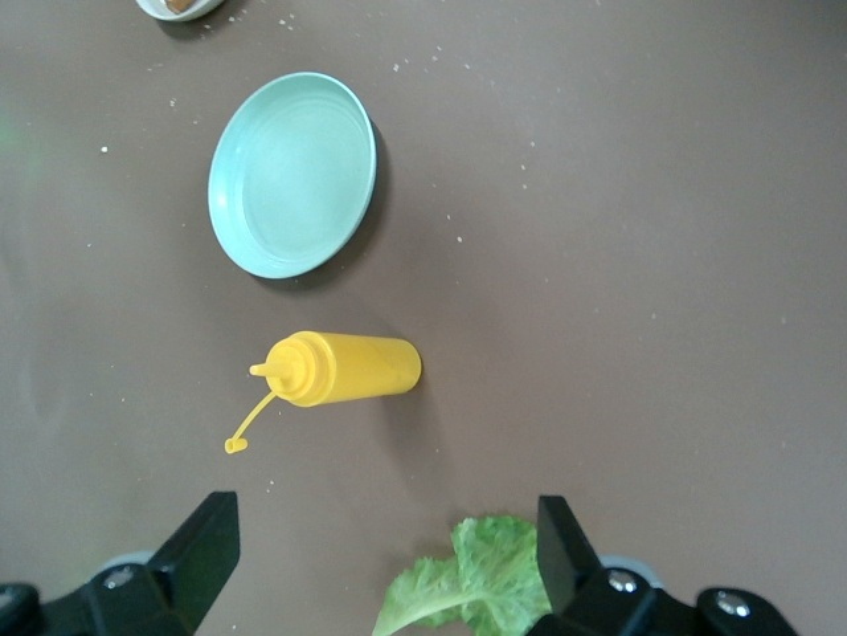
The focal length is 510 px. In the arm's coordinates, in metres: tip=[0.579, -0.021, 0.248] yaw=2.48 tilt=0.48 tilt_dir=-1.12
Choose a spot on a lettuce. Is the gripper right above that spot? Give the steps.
Lettuce: at (490, 588)
Where the gripper would land: (548, 423)
Gap right in the picture ≈ -0.043 m
Gap up in the picture ≈ -0.122 m
Picture right, in the arm's axes = (cos(yaw), sin(yaw)) = (cos(2.48), sin(2.48)) = (-0.789, 0.614)
Picture up, in the arm's axes = (-sin(yaw), cos(yaw)) = (-0.614, -0.789)
Move = gap right × picture right + gap up × picture up = -0.043 × (-0.789, 0.614) + (-0.122) × (-0.614, -0.789) = (0.109, 0.070) m
Target = tip + move = (0.579, -0.021) + (0.109, 0.070) = (0.688, 0.049) m
Distance to move = √(0.109² + 0.070²) = 0.130 m
Lined up (within 0.02 m)? 0.130 ≥ 0.02, so no
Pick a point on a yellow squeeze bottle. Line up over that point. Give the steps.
Yellow squeeze bottle: at (310, 370)
Where the gripper would land: (548, 423)
Gap right in the picture ≈ -0.109 m
Gap up in the picture ≈ 0.043 m
Picture right, in the arm's axes = (cos(yaw), sin(yaw)) = (cos(2.48), sin(2.48)) = (-0.789, 0.614)
Picture up, in the arm's axes = (-sin(yaw), cos(yaw)) = (-0.614, -0.789)
Move = gap right × picture right + gap up × picture up = -0.109 × (-0.789, 0.614) + 0.043 × (-0.614, -0.789) = (0.060, -0.101) m
Target = tip + move = (0.579, -0.021) + (0.060, -0.101) = (0.639, -0.122) m
Distance to move = √(0.060² + (-0.101)²) = 0.117 m
Already lined up (within 0.02 m)? 0.117 ≥ 0.02, so no
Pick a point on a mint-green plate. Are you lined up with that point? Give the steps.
Mint-green plate: at (293, 175)
Where the gripper would land: (548, 423)
Gap right in the picture ≈ -0.244 m
Gap up in the picture ≈ 0.235 m
Picture right, in the arm's axes = (cos(yaw), sin(yaw)) = (cos(2.48), sin(2.48)) = (-0.789, 0.614)
Picture up, in the arm's axes = (-sin(yaw), cos(yaw)) = (-0.614, -0.789)
Move = gap right × picture right + gap up × picture up = -0.244 × (-0.789, 0.614) + 0.235 × (-0.614, -0.789) = (0.048, -0.335) m
Target = tip + move = (0.579, -0.021) + (0.048, -0.335) = (0.627, -0.356) m
Distance to move = √(0.048² + (-0.335)²) = 0.338 m
Lined up (within 0.02 m)? 0.338 ≥ 0.02, so no
